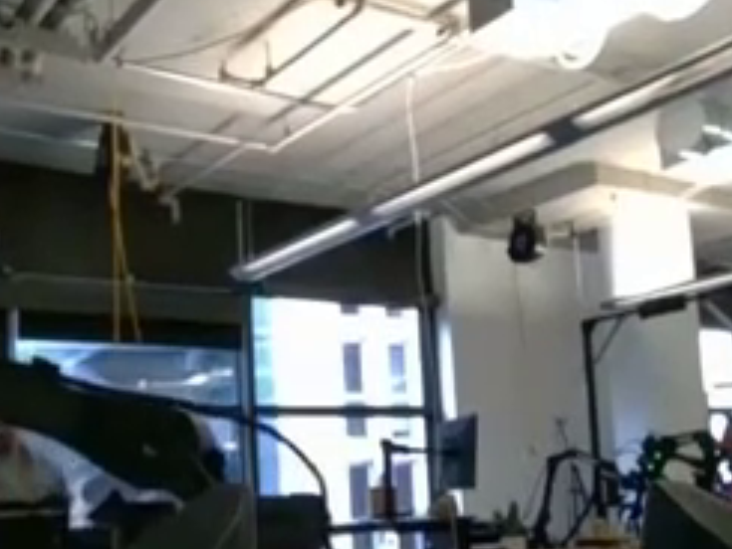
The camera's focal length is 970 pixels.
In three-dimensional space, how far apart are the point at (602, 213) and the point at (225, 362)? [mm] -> 2000 millimetres
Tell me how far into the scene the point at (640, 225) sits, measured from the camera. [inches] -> 190.3 inches
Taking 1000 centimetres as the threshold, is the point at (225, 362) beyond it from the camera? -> no
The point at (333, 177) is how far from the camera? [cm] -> 464.4 centimetres
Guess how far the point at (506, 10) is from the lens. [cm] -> 270.5 centimetres
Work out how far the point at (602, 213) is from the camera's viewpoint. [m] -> 4.904 metres
